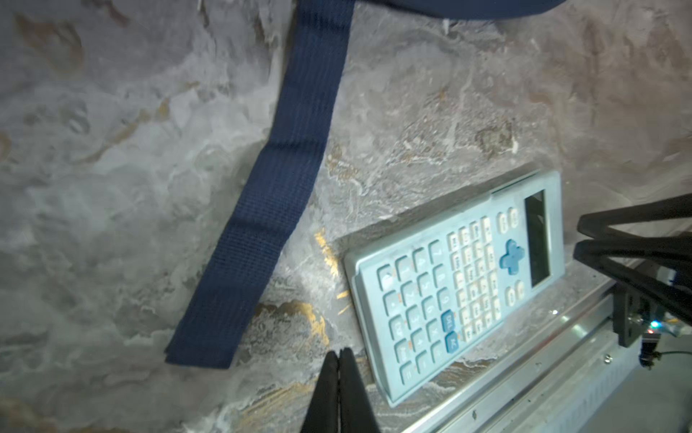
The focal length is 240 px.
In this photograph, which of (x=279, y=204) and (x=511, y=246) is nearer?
(x=279, y=204)

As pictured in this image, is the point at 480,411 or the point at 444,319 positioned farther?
the point at 480,411

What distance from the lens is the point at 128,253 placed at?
8.8 cm

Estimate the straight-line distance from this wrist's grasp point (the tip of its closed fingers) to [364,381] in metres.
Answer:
0.05

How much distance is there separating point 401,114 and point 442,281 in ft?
0.28

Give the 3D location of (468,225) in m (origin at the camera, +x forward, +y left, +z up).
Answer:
(0.134, -0.072, -0.002)

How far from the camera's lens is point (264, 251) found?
99mm

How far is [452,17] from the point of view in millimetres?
132

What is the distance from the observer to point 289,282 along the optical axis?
0.11 m

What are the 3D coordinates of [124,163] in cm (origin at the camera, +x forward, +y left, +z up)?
(8.5, 7.6, 1.9)

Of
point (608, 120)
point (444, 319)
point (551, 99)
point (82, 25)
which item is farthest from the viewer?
point (608, 120)

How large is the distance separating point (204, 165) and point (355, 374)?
9.0 centimetres

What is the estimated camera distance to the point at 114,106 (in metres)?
0.08

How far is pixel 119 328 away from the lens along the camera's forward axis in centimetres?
8.9

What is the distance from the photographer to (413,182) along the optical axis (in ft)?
0.45

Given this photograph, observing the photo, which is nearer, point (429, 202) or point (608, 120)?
point (429, 202)

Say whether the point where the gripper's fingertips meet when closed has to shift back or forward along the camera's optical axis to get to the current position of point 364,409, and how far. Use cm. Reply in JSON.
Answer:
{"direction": "back", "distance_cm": 3.0}

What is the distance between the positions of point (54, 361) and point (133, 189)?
60 mm

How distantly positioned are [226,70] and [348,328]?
0.12 m

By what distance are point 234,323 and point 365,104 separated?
11.1 centimetres

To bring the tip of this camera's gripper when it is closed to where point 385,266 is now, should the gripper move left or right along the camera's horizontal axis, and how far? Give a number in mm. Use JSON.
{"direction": "right", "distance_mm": 22}

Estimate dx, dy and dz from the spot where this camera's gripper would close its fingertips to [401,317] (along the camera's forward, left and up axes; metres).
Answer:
(0.026, -0.031, 0.007)

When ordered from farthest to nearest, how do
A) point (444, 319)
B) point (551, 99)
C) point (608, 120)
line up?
point (608, 120), point (551, 99), point (444, 319)

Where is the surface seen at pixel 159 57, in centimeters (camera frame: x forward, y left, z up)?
(8.6, 6.4, 5.5)

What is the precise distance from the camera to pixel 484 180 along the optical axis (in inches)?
6.25

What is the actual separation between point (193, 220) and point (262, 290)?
3.8cm

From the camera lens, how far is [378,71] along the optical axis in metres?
0.12
